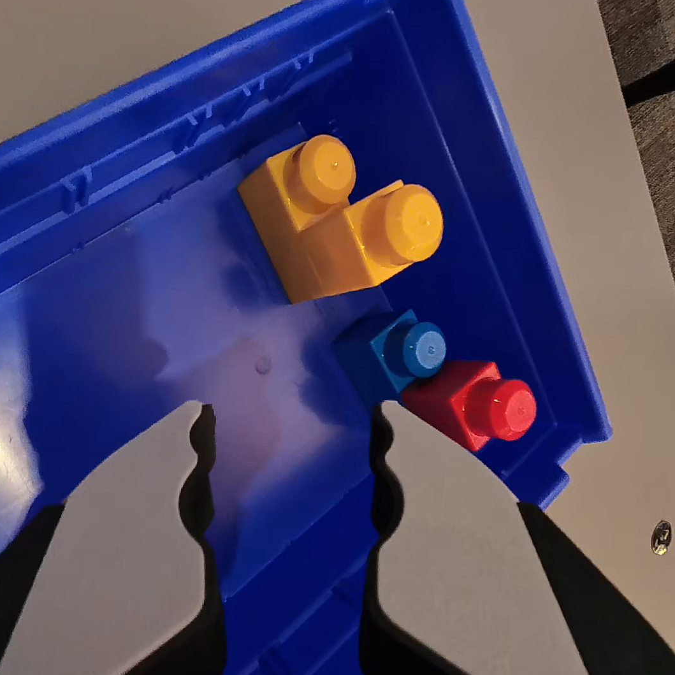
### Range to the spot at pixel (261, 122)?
24.4 centimetres

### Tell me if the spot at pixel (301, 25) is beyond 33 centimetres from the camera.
no

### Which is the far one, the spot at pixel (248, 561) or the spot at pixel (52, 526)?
the spot at pixel (248, 561)

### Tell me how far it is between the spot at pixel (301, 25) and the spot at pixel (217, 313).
12.5 centimetres

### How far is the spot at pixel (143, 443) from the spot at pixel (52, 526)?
2.7 centimetres

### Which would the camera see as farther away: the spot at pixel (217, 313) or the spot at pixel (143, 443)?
the spot at pixel (217, 313)

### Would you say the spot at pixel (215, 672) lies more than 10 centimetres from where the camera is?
no

